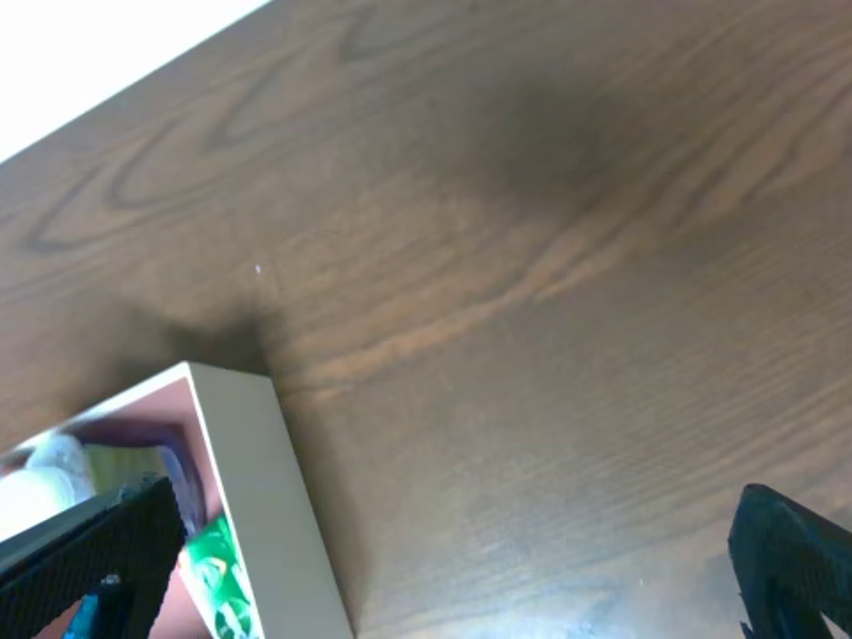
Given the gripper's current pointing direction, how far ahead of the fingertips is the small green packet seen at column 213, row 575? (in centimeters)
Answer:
19.2
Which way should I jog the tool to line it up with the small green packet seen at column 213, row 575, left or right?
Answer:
left
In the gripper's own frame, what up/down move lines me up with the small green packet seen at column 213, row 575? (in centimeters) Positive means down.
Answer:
23.2
